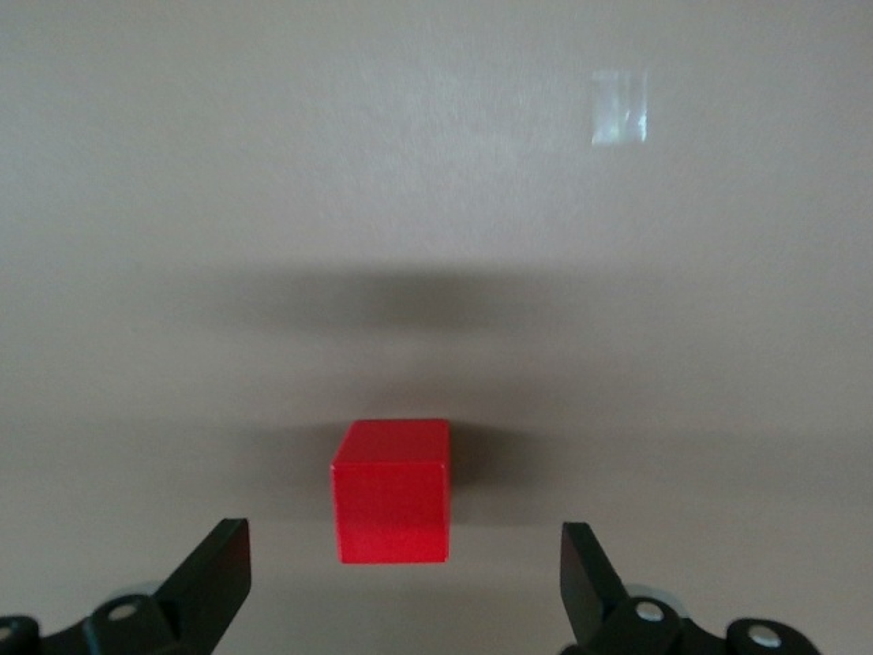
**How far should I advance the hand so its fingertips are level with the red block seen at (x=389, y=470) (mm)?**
60 mm

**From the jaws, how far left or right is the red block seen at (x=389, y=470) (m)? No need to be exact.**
0.01 m left

